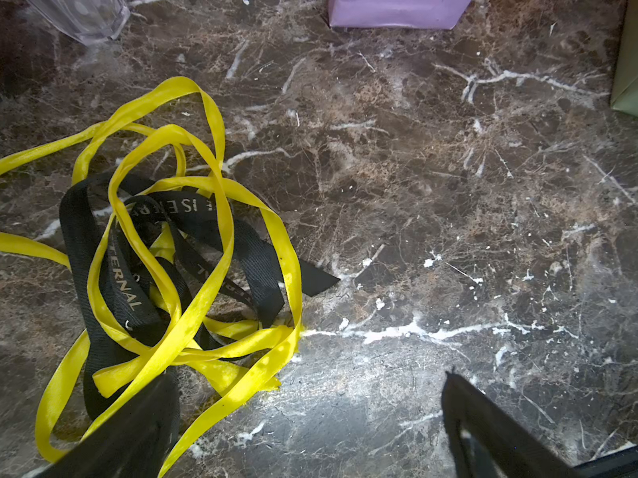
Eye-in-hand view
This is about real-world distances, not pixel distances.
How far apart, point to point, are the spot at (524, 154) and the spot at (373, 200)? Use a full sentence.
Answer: The distance of the spot at (524, 154) from the spot at (373, 200) is about 179 mm.
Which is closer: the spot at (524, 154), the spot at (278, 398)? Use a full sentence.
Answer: Between the spot at (524, 154) and the spot at (278, 398), the lens is nearest to the spot at (278, 398).
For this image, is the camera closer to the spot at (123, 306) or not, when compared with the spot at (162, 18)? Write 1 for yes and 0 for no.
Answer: 1
